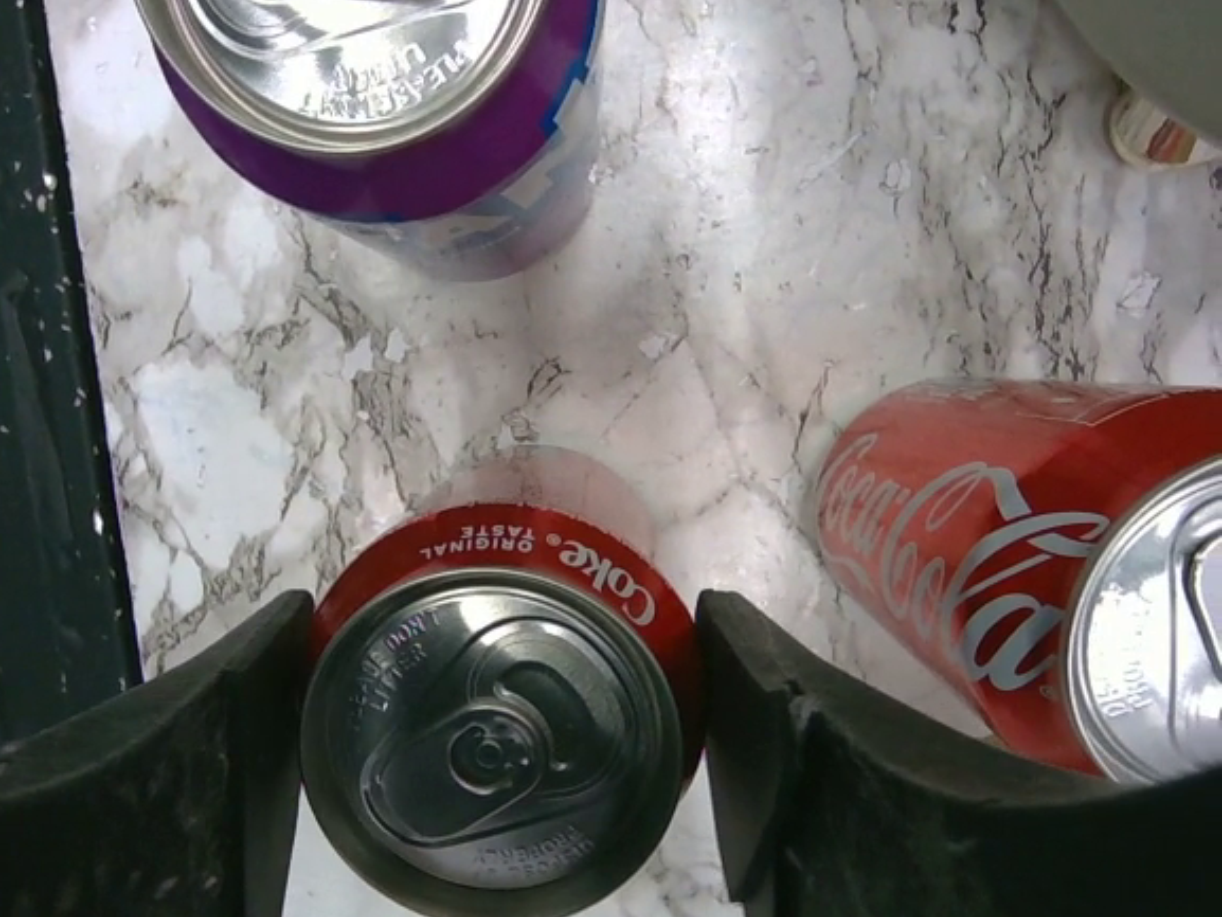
The physical width of the Coke can at (505, 712) comes out to 2.4in.
The range from the camera to the Coke can at (505, 712) is 4.4in.
The straight-line distance between the Coke can at (505, 712) and the purple Fanta can at (424, 119) is 3.0in.
